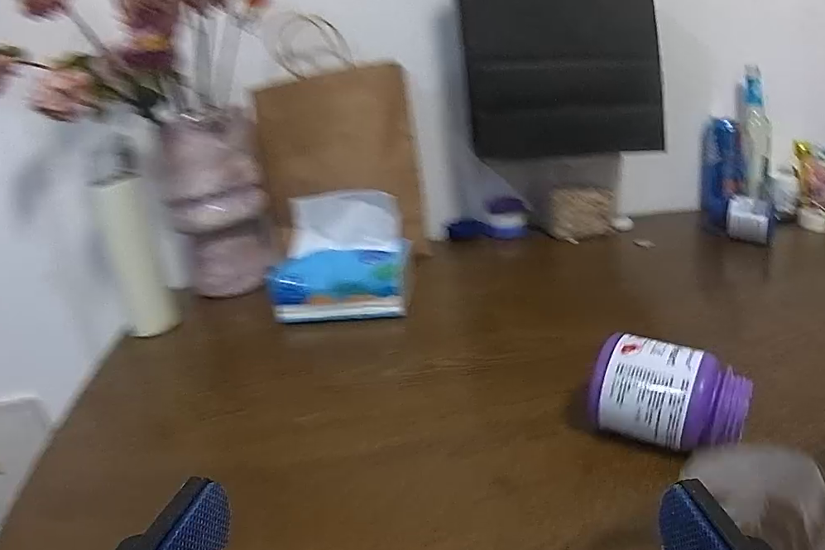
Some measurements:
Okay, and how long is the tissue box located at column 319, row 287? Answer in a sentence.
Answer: The true length of the tissue box located at column 319, row 287, not its pixel size, is 5.7 inches.
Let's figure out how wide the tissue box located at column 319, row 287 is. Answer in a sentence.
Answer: The real-world width of the tissue box located at column 319, row 287 is close to 2.8 inches.
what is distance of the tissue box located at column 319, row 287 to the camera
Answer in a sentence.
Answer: Measured from the camera, the tissue box located at column 319, row 287 is 19.3 inches away.
